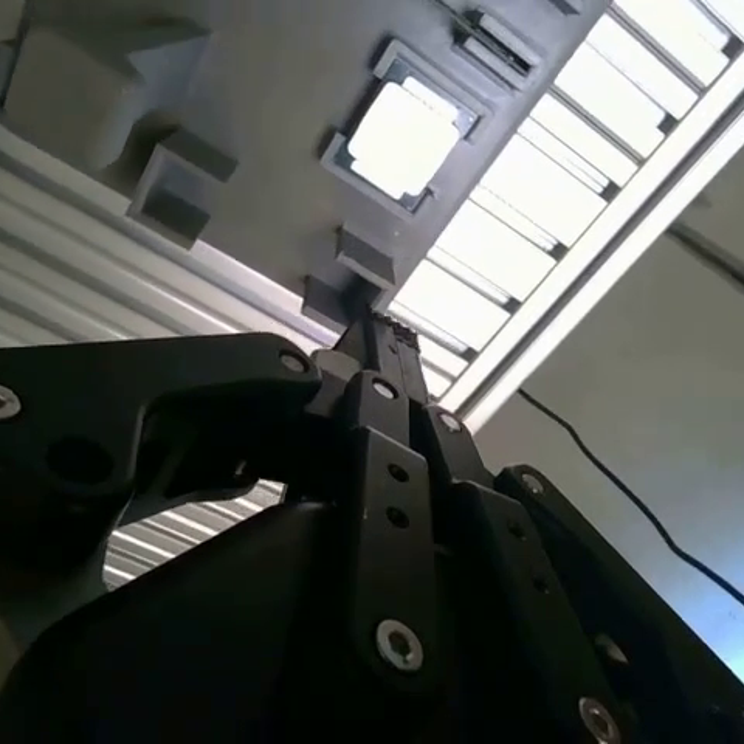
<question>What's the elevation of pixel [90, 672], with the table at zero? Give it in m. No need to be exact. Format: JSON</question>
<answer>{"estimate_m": 0.29}</answer>
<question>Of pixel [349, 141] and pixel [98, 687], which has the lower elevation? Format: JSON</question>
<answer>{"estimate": "pixel [349, 141]"}</answer>
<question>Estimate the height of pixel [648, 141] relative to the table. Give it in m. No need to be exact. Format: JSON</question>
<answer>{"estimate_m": 0.00}</answer>
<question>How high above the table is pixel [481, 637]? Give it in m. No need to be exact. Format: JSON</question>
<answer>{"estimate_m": 0.27}</answer>
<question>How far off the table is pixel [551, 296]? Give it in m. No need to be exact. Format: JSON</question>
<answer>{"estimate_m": 0.00}</answer>
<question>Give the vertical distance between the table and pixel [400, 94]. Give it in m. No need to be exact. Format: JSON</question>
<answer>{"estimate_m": 0.02}</answer>
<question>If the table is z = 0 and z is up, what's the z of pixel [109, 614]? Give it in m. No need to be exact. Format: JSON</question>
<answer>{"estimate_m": 0.28}</answer>
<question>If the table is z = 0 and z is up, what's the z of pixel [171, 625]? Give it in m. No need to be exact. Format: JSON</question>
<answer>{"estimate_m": 0.28}</answer>
